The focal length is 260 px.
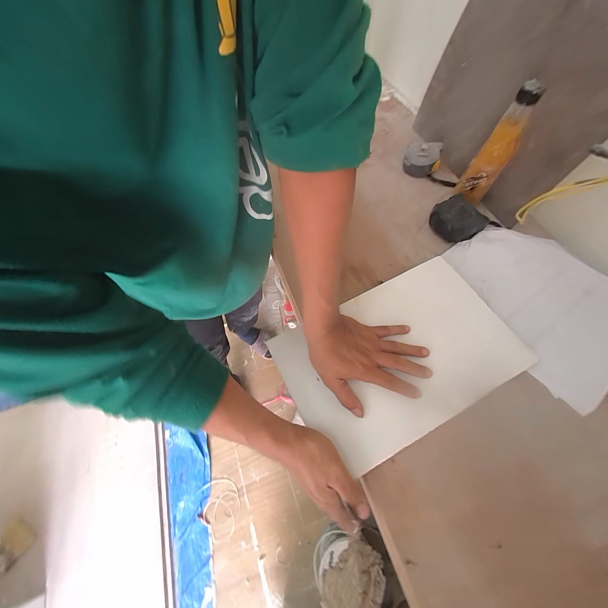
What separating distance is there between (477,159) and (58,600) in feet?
5.416

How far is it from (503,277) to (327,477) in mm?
411

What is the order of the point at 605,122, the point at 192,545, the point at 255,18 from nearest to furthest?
the point at 255,18 → the point at 605,122 → the point at 192,545

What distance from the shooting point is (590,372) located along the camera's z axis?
0.364 m

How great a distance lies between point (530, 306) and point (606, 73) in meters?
0.319

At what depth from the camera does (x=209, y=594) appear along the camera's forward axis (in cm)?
84.1

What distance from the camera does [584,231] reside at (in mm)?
442

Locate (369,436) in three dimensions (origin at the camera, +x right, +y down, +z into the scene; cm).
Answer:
(8.5, 17.2, 33.2)

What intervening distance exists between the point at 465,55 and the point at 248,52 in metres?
0.541

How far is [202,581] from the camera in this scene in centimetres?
85.0

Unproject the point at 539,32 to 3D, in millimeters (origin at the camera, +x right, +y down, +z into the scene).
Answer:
(354, -408, 386)

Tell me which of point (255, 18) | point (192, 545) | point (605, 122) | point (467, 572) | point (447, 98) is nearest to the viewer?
point (255, 18)

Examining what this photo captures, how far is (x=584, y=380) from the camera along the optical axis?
0.361 meters

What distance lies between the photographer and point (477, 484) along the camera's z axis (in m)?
0.327

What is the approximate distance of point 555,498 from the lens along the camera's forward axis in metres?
0.315

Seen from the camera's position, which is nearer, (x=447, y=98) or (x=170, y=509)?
(x=447, y=98)

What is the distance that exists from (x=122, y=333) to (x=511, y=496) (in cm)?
47.5

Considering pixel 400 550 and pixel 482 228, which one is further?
pixel 482 228

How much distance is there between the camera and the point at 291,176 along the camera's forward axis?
0.252 meters

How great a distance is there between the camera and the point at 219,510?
0.936 m

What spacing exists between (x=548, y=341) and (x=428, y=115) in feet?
1.680

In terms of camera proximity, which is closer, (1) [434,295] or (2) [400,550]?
(2) [400,550]

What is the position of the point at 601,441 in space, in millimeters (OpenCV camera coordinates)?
(394, 182, 340)
